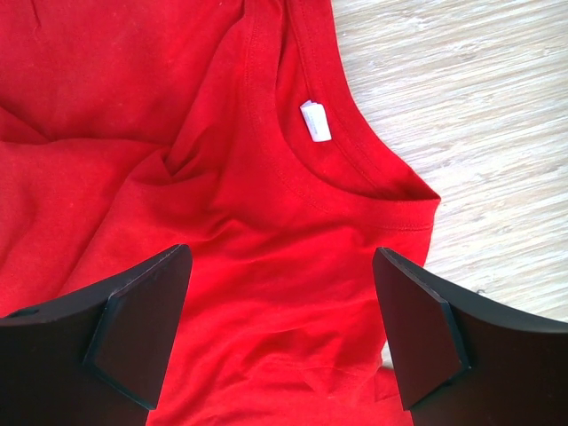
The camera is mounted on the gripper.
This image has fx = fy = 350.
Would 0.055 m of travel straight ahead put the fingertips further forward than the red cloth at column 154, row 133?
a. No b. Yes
a.
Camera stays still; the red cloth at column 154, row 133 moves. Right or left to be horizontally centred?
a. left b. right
b.
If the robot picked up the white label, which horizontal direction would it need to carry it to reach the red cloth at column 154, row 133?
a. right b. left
b.
